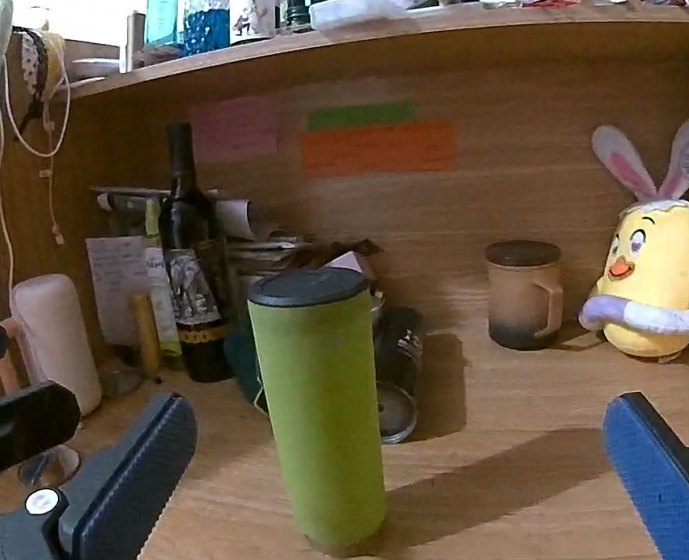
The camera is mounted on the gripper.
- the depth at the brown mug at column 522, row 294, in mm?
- Somewhere near 523 mm.
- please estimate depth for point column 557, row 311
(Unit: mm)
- 493 mm, roughly.
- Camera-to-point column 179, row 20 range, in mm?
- It's about 578 mm away.
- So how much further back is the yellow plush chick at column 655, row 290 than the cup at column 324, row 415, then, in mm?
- About 169 mm further away.
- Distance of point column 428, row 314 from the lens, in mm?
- Roughly 666 mm.
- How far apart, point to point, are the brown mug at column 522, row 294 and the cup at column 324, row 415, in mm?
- About 351 mm apart.
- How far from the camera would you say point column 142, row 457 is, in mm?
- The depth is 86 mm.
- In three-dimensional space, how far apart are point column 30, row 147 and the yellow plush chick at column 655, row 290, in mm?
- Approximately 721 mm.
